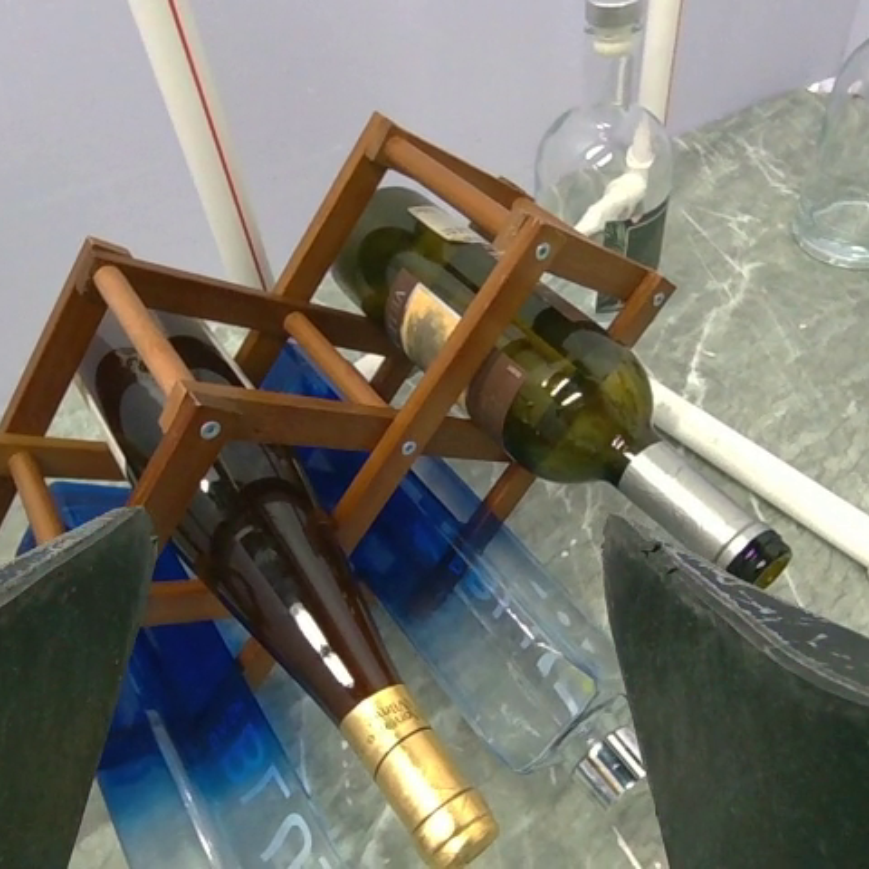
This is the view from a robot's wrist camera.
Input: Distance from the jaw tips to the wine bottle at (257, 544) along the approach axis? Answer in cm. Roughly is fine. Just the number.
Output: 9
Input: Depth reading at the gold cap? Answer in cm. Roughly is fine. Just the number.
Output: 27
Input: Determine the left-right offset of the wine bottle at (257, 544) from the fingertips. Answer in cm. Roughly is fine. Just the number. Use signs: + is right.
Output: -6
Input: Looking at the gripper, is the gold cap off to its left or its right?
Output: right
